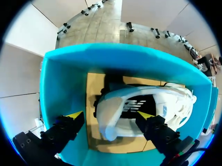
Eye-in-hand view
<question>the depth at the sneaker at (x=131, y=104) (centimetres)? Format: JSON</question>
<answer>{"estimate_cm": 14.0}</answer>
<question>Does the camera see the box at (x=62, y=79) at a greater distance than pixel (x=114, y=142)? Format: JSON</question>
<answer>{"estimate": false}</answer>
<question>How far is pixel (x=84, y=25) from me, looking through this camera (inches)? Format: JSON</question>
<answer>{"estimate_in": 39.4}</answer>
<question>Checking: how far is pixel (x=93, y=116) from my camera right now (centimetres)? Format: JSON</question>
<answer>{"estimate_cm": 18.8}</answer>
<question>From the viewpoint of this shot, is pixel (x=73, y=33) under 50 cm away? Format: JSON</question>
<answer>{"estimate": false}</answer>
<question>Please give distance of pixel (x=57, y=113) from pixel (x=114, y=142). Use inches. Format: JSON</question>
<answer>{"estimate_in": 8.1}</answer>
